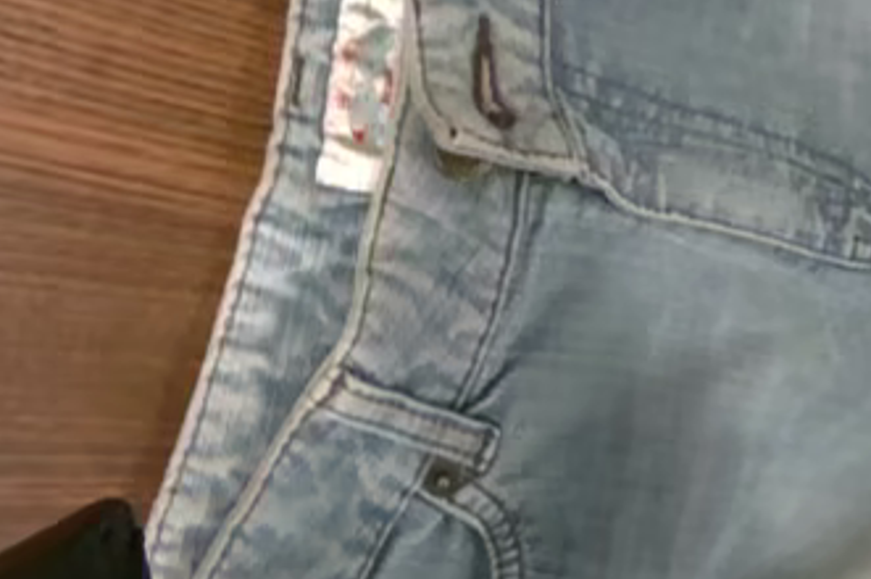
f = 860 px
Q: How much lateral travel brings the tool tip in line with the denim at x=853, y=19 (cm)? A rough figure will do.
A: 10 to the right
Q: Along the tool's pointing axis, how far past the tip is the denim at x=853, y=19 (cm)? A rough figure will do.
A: 23
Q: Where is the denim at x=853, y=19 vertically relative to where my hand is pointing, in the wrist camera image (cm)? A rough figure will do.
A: 1 up
